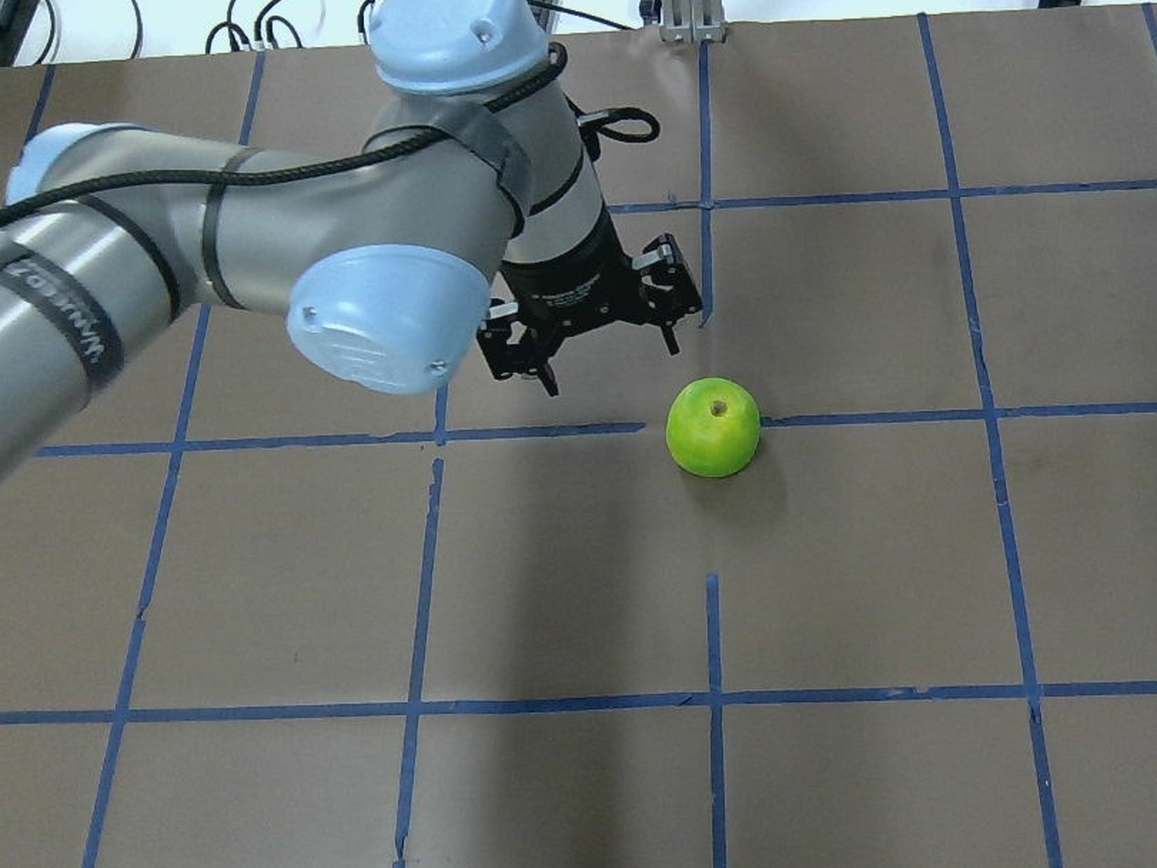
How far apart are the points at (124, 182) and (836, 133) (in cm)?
73.0
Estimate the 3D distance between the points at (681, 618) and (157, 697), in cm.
42.9
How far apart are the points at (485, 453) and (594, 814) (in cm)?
32.0
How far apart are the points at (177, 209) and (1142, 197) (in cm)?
84.8
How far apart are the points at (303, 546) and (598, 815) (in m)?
0.344
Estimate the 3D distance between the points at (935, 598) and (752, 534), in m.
0.157
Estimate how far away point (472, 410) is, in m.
0.902
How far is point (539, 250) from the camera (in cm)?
55.0
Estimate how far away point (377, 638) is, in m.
0.823
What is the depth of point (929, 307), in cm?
92.0
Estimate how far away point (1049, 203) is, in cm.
95.9
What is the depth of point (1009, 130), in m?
0.996
